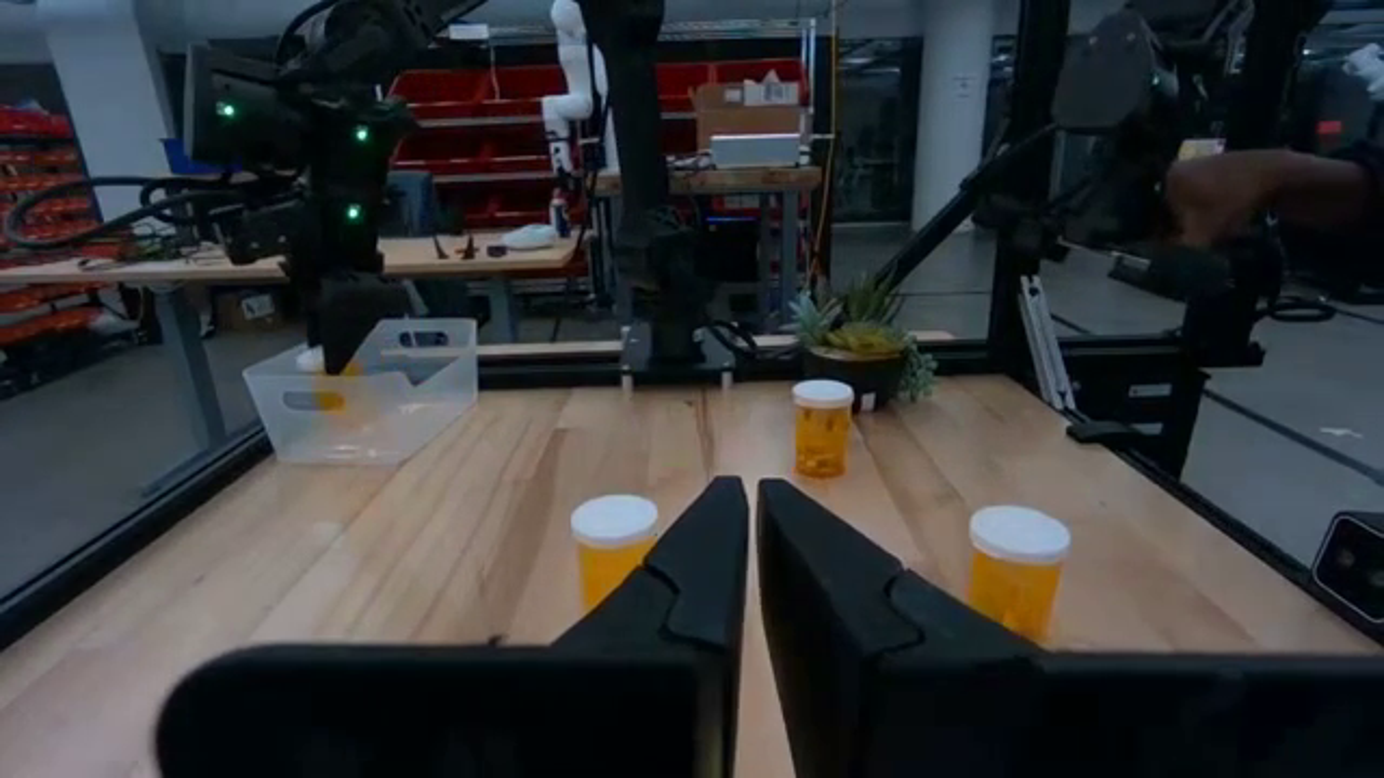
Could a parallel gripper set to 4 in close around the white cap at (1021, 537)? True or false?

True.

